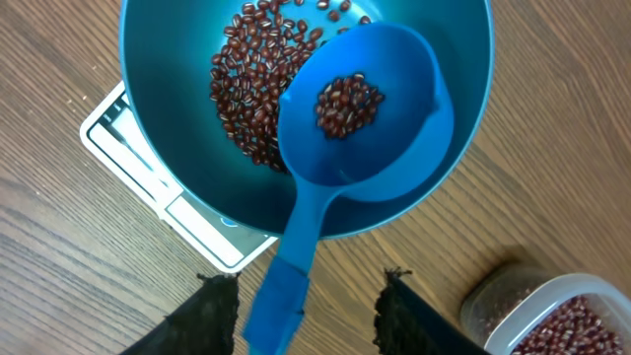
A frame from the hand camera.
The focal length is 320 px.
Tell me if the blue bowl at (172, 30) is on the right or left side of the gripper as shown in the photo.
left
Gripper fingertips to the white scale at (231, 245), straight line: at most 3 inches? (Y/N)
N
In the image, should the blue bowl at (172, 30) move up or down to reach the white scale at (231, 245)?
down
